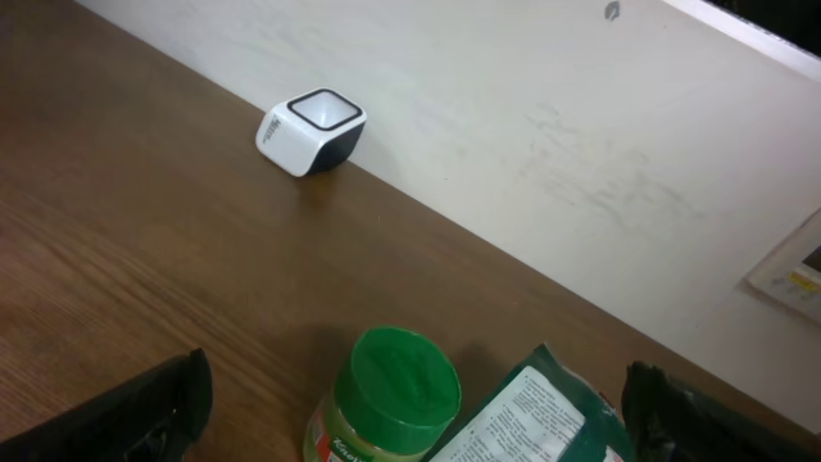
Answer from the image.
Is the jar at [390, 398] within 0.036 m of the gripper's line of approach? no
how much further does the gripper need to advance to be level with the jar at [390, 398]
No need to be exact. around 3 in
